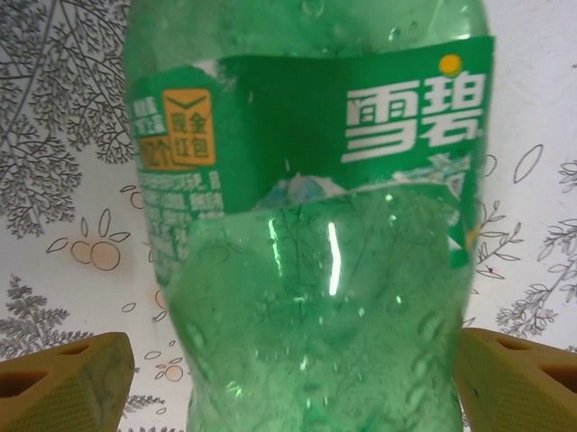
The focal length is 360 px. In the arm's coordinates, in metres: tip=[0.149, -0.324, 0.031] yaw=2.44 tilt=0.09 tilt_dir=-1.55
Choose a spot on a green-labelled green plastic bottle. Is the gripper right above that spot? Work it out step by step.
Green-labelled green plastic bottle: pixel (287, 261)
Where the gripper would land: (291, 348)
Gap right in the image ≈ 0.001 m
Gap up in the image ≈ 0.034 m
Image right, in the arm's axes = (cos(yaw), sin(yaw)) = (cos(2.44), sin(2.44)) = (-0.764, 0.645)
Image up, in the arm's axes = (-sin(yaw), cos(yaw)) = (-0.645, -0.764)
Move = gap right × image right + gap up × image up = 0.001 × (-0.764, 0.645) + 0.034 × (-0.645, -0.764) = (-0.023, -0.025) m
Target = tip + move = (0.149, -0.324) + (-0.023, -0.025) = (0.126, -0.349) m
Distance to move = √((-0.023)² + (-0.025)²) = 0.034 m
Lined up (within 0.02 m)? 0.034 ≥ 0.02, so no
